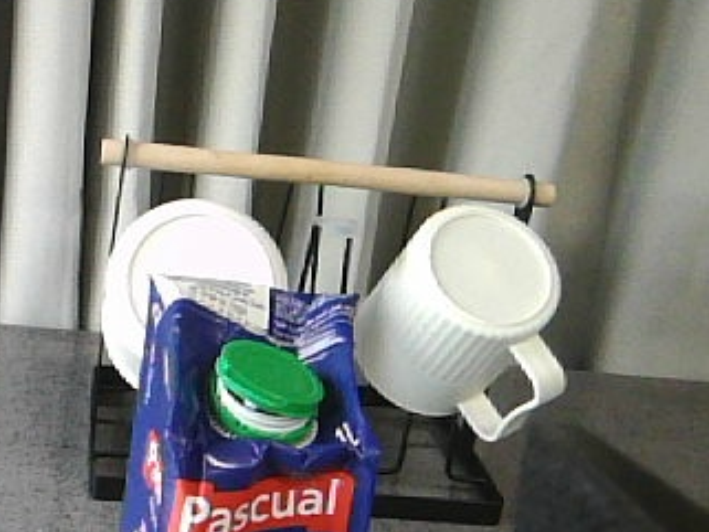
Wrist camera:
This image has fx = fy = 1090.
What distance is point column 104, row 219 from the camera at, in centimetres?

About 70.9 cm

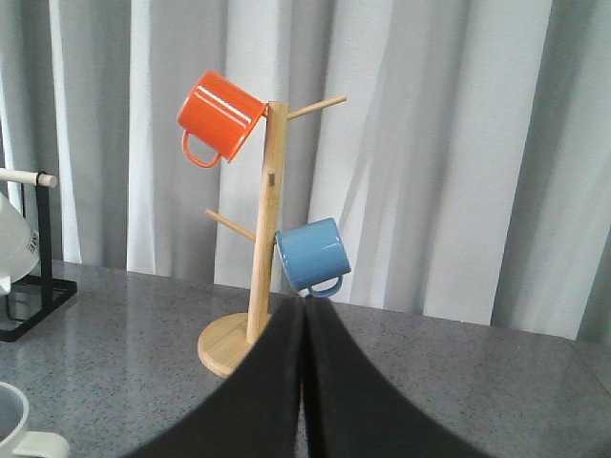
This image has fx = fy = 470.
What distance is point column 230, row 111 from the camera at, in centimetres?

About 46.8 cm

